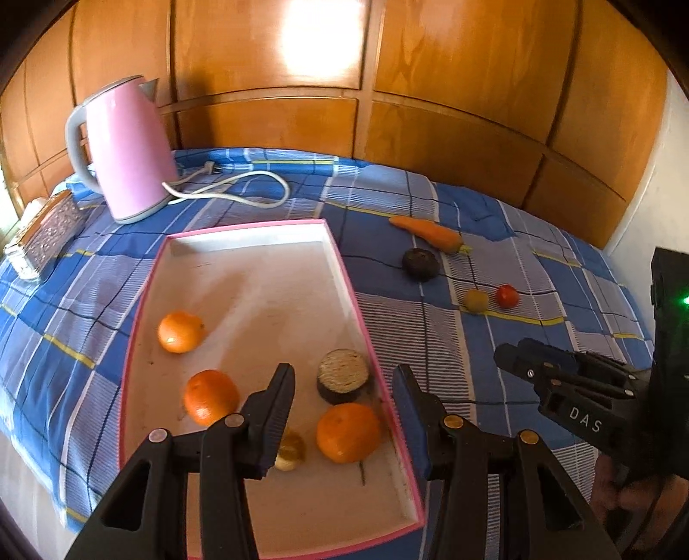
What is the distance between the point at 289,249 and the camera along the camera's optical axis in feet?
0.94

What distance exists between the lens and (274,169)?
17.73 inches

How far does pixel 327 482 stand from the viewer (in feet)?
0.47

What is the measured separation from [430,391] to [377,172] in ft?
1.25

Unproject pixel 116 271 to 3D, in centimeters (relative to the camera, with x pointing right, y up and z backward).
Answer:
(-29.0, 3.7, -24.7)

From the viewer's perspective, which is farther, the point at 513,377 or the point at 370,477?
the point at 513,377

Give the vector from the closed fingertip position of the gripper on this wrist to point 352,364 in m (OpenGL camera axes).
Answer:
(0.007, -0.009, -0.046)

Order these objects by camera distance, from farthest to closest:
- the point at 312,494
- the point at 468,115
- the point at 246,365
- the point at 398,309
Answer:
the point at 468,115 > the point at 398,309 > the point at 246,365 > the point at 312,494

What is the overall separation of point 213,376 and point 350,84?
465 millimetres

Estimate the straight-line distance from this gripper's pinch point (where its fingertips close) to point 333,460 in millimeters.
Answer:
62

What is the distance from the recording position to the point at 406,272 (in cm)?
28.8

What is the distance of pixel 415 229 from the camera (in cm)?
33.4

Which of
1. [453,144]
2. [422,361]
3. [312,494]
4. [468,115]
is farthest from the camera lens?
[453,144]

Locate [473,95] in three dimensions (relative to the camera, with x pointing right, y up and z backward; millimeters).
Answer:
(231, 359, -318)

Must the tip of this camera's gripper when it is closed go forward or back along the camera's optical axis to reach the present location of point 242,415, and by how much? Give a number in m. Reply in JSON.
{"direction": "back", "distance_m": 0.052}

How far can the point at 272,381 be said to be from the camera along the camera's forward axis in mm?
100

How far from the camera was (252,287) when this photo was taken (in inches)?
9.68

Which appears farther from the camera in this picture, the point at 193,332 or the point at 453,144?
the point at 453,144

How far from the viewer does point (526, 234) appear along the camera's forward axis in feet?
1.25

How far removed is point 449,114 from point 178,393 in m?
0.55

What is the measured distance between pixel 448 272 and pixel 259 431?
28.5 cm

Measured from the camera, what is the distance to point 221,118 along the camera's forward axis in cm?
38.0

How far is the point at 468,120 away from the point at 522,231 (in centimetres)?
22.6

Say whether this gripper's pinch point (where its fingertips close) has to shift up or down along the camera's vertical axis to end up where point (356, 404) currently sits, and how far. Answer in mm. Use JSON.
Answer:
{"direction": "down", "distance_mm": 31}

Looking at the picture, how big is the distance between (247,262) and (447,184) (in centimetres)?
41.3

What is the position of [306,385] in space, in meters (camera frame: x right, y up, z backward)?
(-0.026, -0.064, -0.189)

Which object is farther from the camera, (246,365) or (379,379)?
(246,365)
